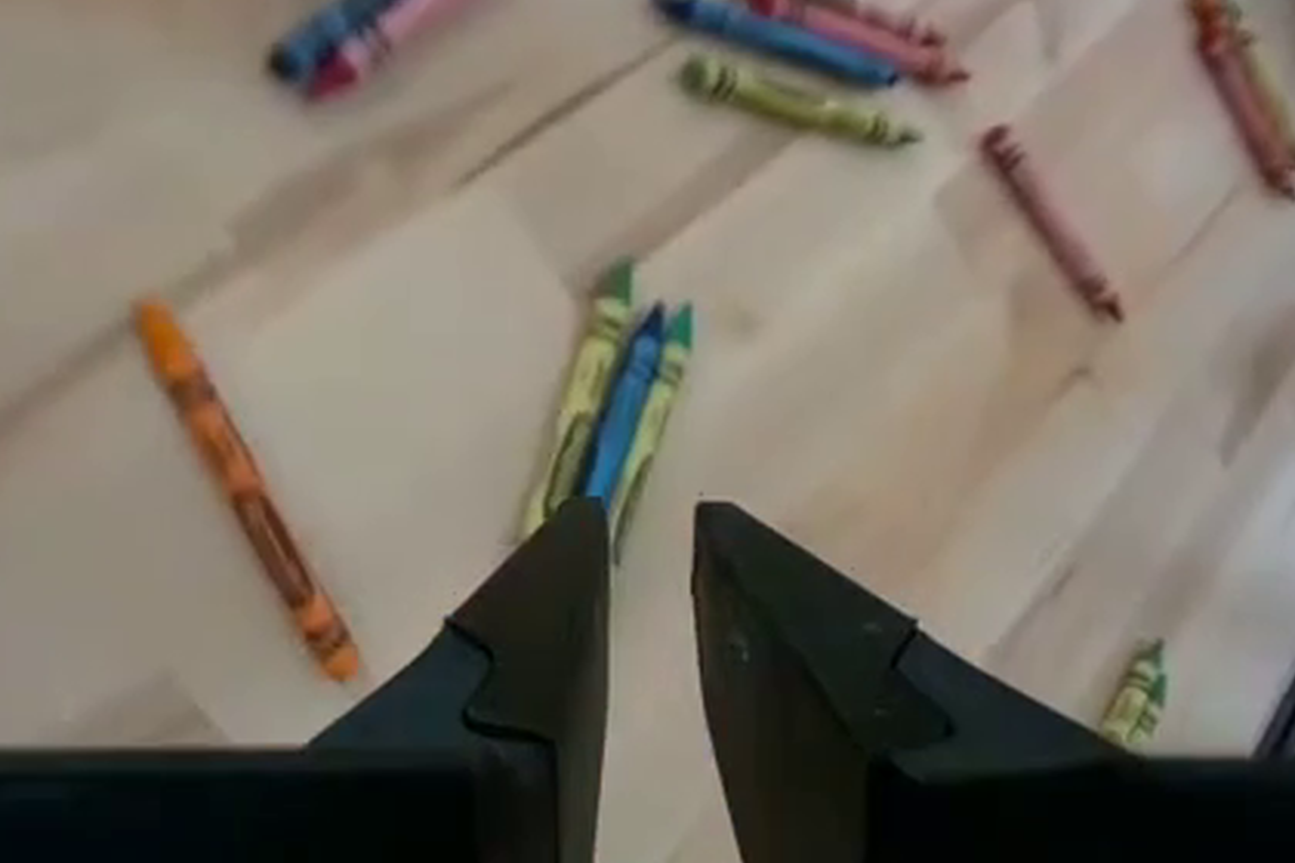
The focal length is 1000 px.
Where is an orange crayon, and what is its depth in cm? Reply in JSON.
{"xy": [168, 346], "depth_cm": 20.6}
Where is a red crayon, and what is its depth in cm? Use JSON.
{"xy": [1071, 254], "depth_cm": 36.2}
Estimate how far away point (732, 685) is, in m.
0.089
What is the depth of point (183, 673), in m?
0.207
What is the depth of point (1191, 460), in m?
0.395
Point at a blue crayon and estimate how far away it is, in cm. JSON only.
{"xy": [710, 16], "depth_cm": 28.3}
